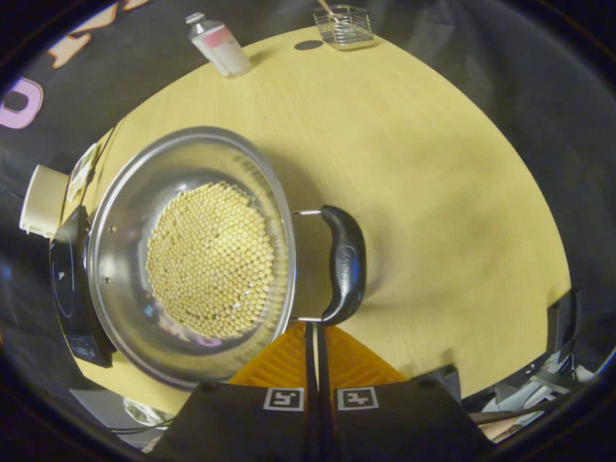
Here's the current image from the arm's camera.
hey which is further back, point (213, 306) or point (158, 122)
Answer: point (158, 122)
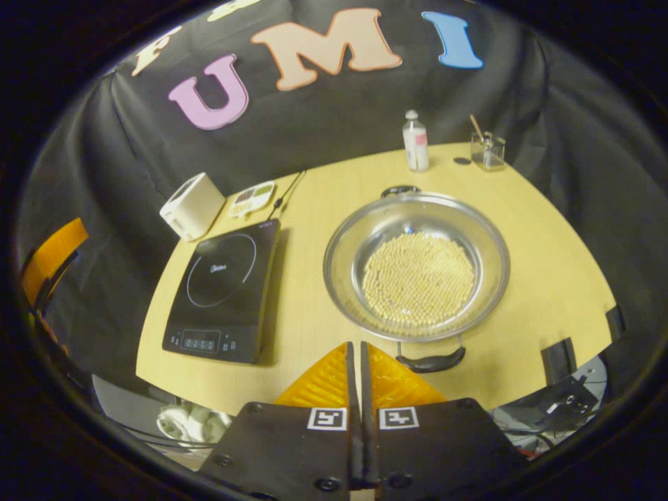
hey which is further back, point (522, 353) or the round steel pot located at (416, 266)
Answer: round steel pot located at (416, 266)
